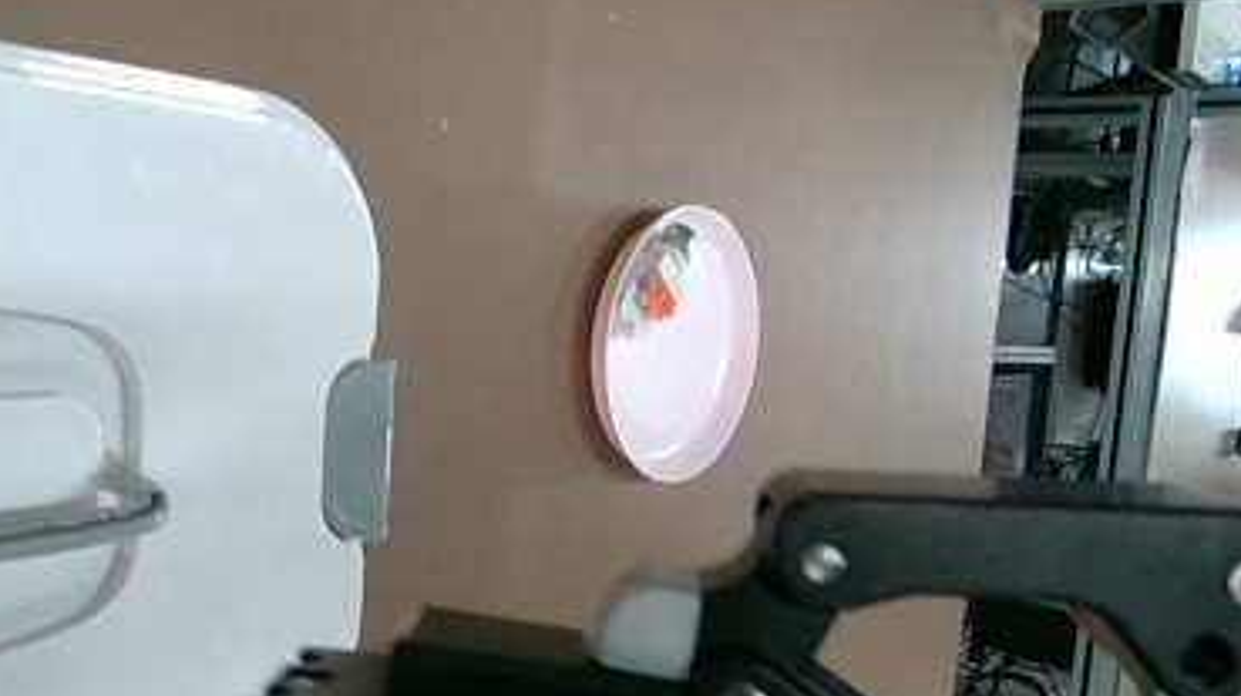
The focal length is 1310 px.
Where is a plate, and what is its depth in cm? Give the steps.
Pixel: (674, 337)
Edges: (675, 210), (675, 482)
Span in the image = 482 - 210 = 272 px
Physical span ≈ 18.4 cm
Distance from the camera = focal length × physical span / span in the image = 1310 × 18.4 / 272 = 88.6 cm
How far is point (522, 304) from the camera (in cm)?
76.8
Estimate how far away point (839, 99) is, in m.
1.037
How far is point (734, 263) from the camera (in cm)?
90.4
